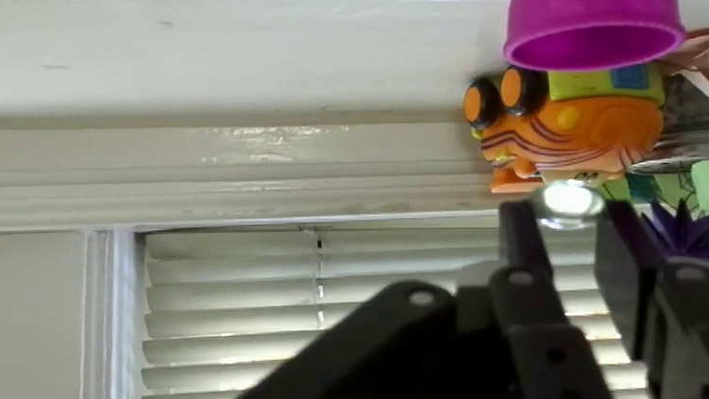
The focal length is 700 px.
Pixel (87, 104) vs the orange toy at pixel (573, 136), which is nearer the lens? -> the orange toy at pixel (573, 136)
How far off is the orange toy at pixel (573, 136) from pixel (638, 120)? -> 3.8 cm
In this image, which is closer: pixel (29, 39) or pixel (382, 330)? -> pixel (382, 330)
